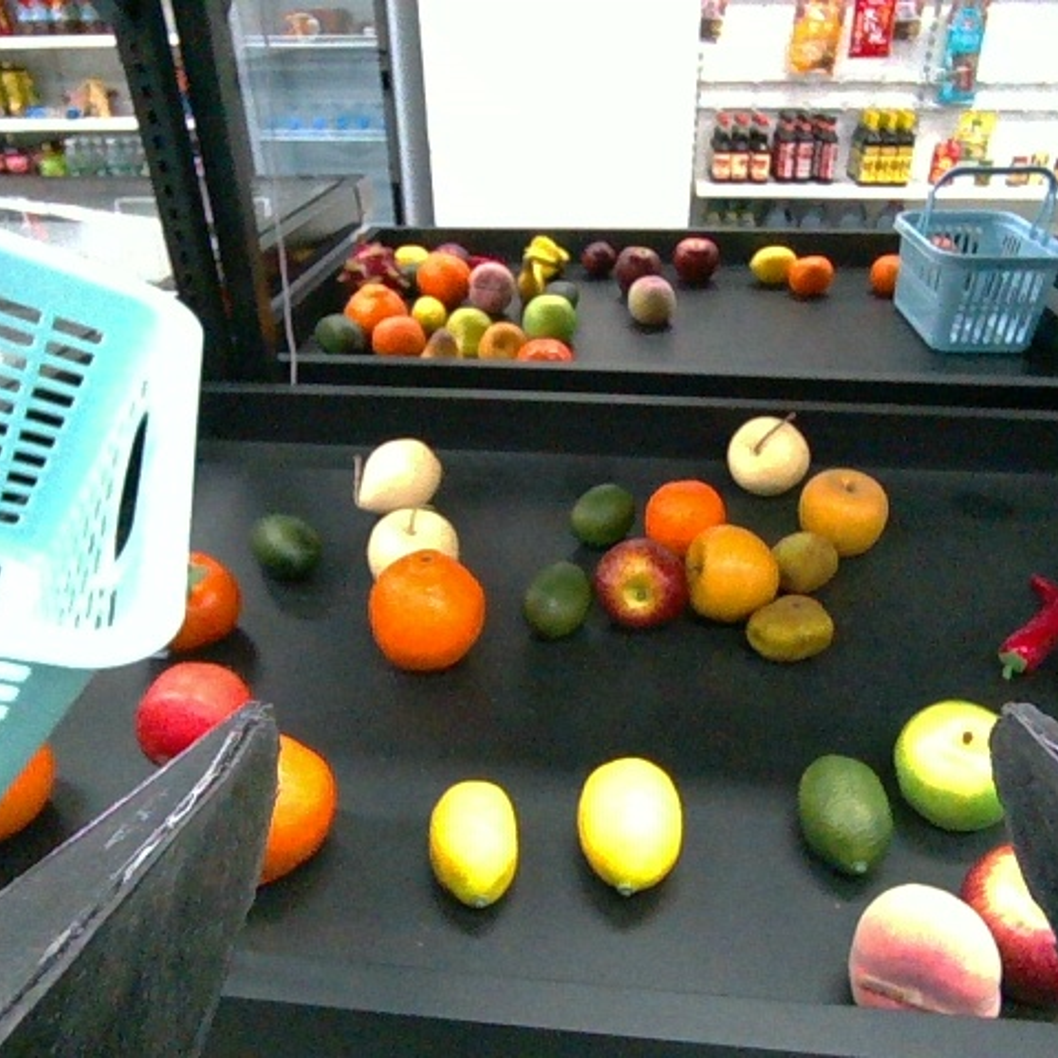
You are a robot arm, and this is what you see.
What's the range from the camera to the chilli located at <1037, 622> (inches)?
Around 30.1 inches
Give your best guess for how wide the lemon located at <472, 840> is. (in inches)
Around 2.3 inches
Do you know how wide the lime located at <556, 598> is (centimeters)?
Around 5.7 centimeters
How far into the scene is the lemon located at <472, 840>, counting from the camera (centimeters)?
Around 55.0 centimeters
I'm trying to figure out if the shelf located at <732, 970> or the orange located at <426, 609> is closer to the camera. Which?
The shelf
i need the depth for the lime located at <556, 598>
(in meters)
Around 0.772 meters
